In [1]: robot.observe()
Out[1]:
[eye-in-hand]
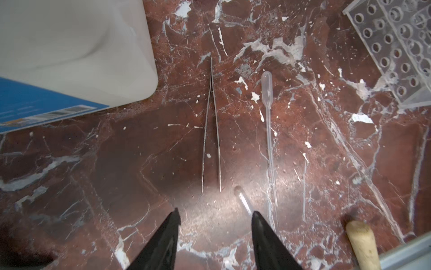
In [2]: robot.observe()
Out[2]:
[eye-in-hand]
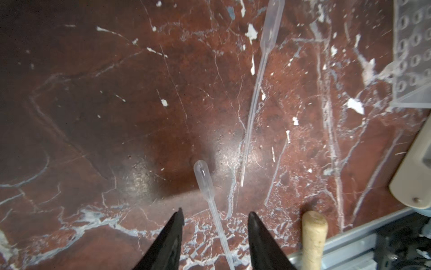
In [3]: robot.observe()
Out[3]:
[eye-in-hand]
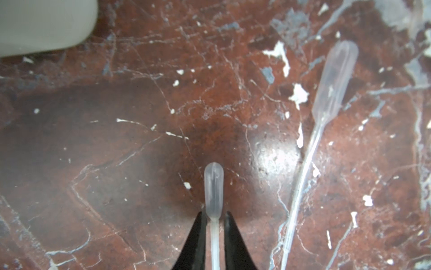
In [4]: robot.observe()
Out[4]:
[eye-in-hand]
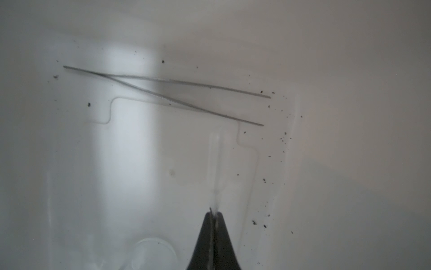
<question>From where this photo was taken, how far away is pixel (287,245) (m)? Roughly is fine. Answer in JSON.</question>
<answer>{"value_m": 0.14}</answer>
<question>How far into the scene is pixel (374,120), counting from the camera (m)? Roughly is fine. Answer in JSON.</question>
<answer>{"value_m": 0.12}</answer>
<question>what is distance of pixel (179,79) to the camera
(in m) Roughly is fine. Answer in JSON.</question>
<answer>{"value_m": 0.11}</answer>
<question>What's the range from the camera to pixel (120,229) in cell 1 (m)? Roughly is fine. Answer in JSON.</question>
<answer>{"value_m": 0.17}</answer>
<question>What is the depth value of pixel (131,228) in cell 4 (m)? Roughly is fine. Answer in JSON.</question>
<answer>{"value_m": 0.13}</answer>
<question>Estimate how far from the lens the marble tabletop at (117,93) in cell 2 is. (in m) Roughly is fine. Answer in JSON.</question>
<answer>{"value_m": 0.10}</answer>
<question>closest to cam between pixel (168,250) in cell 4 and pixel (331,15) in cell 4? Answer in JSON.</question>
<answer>{"value": "pixel (331,15) in cell 4"}</answer>
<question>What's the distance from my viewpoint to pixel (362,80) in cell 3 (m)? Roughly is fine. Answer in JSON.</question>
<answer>{"value_m": 0.08}</answer>
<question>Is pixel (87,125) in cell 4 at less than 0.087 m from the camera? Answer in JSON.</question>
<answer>{"value": false}</answer>
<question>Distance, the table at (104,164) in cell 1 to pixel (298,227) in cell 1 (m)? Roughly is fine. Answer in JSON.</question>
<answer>{"value_m": 0.23}</answer>
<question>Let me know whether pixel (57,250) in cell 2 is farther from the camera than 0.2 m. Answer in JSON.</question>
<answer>{"value": false}</answer>
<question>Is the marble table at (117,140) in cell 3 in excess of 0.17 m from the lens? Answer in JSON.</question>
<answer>{"value": false}</answer>
